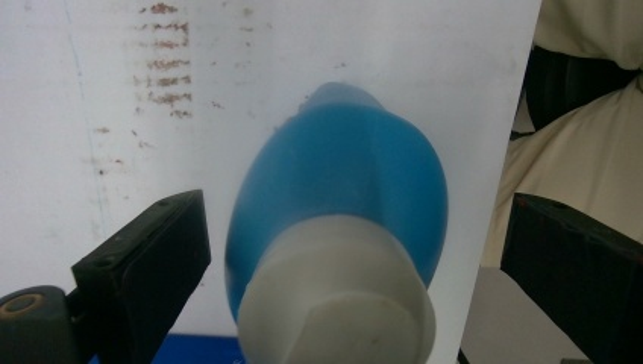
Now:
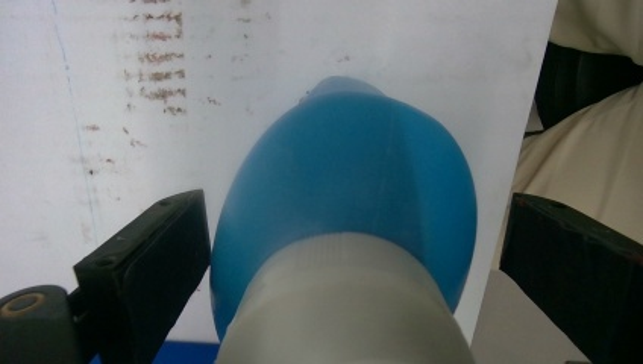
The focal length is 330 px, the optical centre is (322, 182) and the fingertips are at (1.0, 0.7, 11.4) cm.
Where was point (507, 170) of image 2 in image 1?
[495, 170]
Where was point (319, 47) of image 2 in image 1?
[317, 55]
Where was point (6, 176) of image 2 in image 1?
[20, 177]
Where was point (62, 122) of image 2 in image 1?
[74, 125]
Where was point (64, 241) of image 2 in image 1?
[74, 239]
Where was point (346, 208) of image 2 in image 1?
[338, 196]
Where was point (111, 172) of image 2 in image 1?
[120, 172]
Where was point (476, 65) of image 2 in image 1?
[464, 72]
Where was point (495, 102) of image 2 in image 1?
[482, 106]
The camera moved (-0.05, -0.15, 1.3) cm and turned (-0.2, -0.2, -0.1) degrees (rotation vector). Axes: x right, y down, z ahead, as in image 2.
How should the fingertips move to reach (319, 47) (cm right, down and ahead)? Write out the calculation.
In image 1: (317, 55)
Lens distortion: small
Corrected for the turn = (317, 55) rotated by (0.2, 0.2, 0.1) degrees = (318, 54)
Disparity in y = 54 - 47 = 7 px, too small to triangulate
Depth ~ 20.6 cm
Right of the camera = (x - centre x) * depth / focal length = (319 - 322) * 20.6 / 330 = -0.2 cm
Down from the camera = (y - centre y) * depth / focal length = (47 - 182) * 20.6 / 330 = -8.4 cm
From the fingertips = (right, down, depth) - fingertips = (-0.2, -8.4, 20.6) - (1.0, 0.7, 11.4) = (-1.2, -9.1, 9.2) cm
Is that point where the fingertips would close? no
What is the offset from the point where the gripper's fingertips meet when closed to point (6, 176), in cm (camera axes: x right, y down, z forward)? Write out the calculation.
In image 1: (20, 177)
Lens distortion: small
Corrected for the turn = (20, 177) rotated by (0.2, 0.2, 0.1) degrees = (22, 175)
Disparity in x = 22 - 6 = 16 px
Pixels from centre = 22 - 322 = -300 px
Depth = (focal length * move right - pixels from centre * move ahead) / disparity = (330 * (-0.05) - (-300) * 1.3) / 16 = (-16.5 - (-390)) / 16 = 373.5 / 16 = 23.3 cm
Right of the camera ~ -22.5 cm
Down from the camera ~ -0.4 cm
From the fingertips = (right, down, depth) - fingertips = (-22.5, -0.4, 23.3) - (1.0, 0.7, 11.4) = (-23.5, -1.1, 11.9) cm
Is that point where the fingertips would close? no
